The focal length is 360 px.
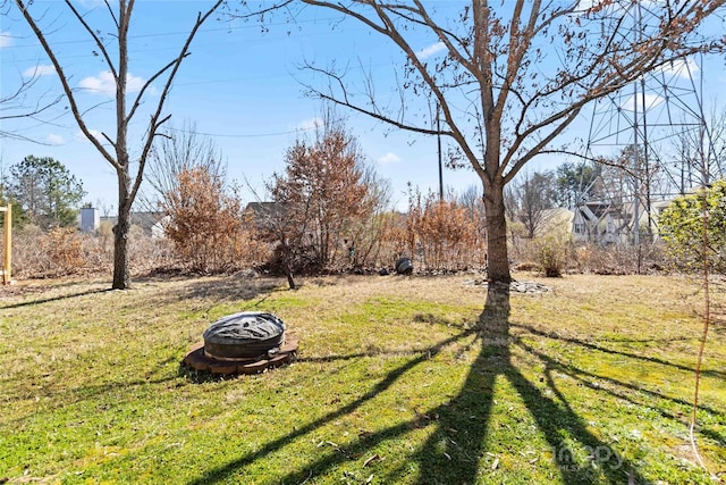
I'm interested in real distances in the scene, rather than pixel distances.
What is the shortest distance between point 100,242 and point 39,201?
30.1 feet

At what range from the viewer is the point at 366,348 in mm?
3527

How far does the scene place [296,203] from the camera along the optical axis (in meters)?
8.80

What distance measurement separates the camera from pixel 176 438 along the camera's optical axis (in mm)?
2111

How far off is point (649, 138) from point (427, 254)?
7.46 meters

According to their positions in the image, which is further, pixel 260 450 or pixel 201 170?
pixel 201 170

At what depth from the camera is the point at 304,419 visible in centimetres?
228

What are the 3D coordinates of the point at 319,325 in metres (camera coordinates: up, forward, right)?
(-0.98, 4.26, -0.52)

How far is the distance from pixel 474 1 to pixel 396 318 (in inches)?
214

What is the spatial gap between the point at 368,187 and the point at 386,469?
8.22 m

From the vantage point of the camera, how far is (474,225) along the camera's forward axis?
9.41 meters

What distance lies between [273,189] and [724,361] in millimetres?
8334

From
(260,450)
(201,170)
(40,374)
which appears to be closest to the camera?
(260,450)

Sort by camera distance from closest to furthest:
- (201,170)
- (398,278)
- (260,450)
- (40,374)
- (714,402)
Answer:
1. (260,450)
2. (714,402)
3. (40,374)
4. (398,278)
5. (201,170)

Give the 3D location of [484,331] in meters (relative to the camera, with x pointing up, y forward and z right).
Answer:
(-1.00, 4.07, 1.38)

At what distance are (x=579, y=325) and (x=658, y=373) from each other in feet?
4.63

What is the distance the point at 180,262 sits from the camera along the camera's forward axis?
34.3 feet

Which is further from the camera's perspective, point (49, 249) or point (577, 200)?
point (577, 200)

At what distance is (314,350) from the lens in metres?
3.51

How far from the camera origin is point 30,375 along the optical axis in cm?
309

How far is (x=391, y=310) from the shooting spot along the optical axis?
491cm

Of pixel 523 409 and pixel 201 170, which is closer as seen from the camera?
pixel 523 409

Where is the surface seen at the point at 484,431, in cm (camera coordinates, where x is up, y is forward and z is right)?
(-108, 207, 70)
